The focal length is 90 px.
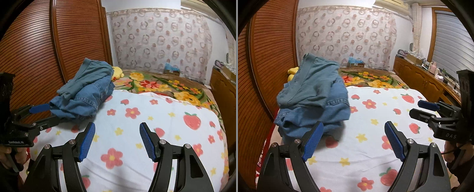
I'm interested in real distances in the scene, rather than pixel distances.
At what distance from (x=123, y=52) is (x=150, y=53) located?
641mm

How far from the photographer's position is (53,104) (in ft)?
0.825

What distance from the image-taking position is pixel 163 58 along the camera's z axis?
5.195 ft

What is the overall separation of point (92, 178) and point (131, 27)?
2.241 m

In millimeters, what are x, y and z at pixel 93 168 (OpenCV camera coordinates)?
(-53, 148, 157)

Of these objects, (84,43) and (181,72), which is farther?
(181,72)

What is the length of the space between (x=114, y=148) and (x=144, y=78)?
1.074m

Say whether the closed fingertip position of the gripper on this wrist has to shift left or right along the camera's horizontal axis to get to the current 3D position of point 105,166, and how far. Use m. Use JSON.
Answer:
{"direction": "left", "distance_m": 0.025}

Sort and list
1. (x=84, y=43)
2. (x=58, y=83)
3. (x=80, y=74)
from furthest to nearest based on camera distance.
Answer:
1. (x=84, y=43)
2. (x=58, y=83)
3. (x=80, y=74)

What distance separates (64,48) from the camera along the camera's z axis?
625 mm

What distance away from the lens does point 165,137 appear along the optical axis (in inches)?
7.82

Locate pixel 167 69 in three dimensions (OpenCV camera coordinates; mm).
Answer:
(1005, -626, 1569)

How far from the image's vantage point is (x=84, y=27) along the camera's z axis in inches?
27.82

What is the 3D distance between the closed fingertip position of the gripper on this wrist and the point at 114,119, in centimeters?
14.3

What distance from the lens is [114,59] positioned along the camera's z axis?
219.4cm

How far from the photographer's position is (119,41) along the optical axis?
72.09 inches

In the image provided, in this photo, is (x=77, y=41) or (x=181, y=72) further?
(x=181, y=72)

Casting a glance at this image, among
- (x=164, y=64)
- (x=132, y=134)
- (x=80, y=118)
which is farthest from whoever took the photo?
(x=164, y=64)

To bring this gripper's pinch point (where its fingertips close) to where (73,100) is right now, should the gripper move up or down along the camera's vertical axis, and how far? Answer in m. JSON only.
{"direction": "up", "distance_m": 0.038}

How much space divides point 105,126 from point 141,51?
1961 mm

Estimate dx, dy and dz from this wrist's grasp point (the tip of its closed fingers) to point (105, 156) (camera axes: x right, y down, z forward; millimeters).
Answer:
(-29, 90, 53)

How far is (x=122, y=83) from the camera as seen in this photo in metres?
1.016

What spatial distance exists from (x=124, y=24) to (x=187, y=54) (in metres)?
1.481

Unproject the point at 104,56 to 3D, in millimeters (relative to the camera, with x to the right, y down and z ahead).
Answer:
(-172, -614, 1151)

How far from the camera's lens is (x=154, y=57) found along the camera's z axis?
1677mm

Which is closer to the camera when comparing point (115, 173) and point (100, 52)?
point (115, 173)

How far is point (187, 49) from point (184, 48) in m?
0.064
